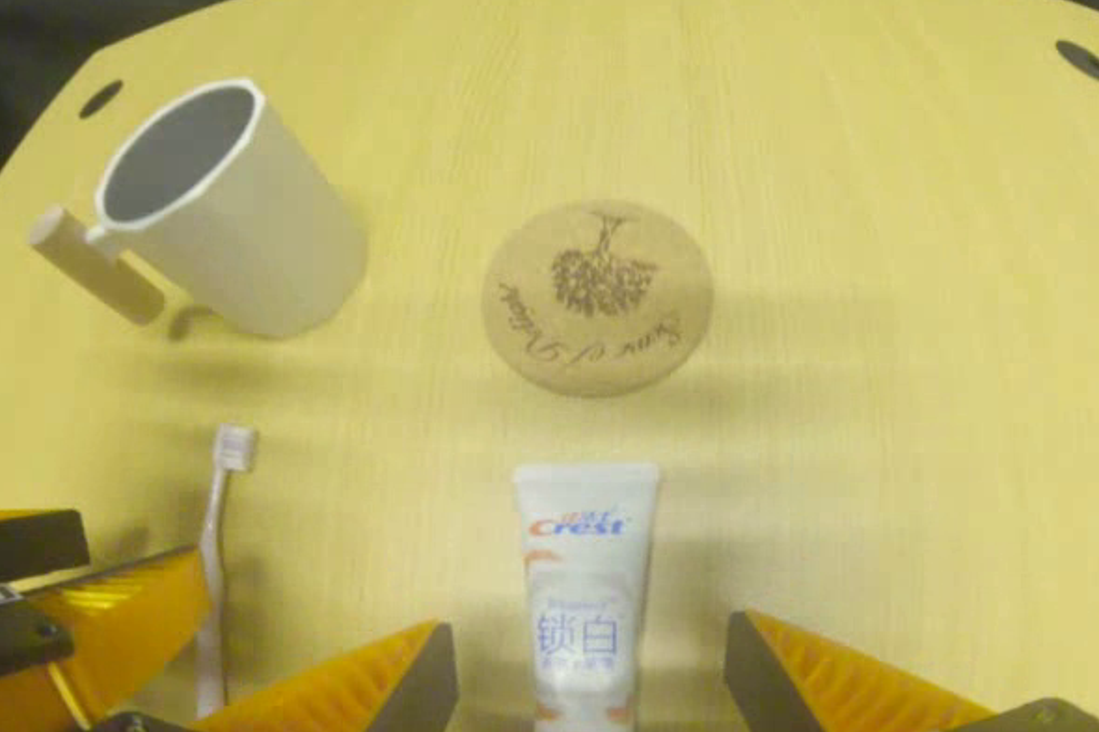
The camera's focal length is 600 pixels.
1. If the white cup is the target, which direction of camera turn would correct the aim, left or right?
left
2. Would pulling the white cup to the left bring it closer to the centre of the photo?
no
